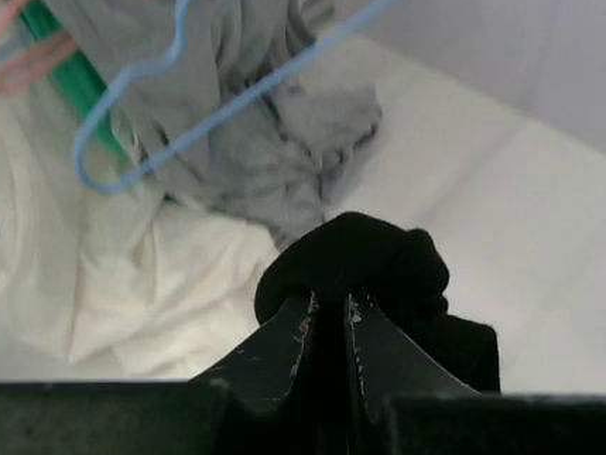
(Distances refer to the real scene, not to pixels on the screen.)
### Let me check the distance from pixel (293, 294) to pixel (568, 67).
60.4 cm

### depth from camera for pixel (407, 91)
73.5 cm

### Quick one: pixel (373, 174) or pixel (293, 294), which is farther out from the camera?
Pixel (373, 174)

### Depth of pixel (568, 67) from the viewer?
60.3 cm

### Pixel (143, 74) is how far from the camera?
42.2 cm

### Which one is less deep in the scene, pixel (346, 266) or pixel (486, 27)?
Pixel (346, 266)

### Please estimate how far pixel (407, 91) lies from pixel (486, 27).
13.2 cm

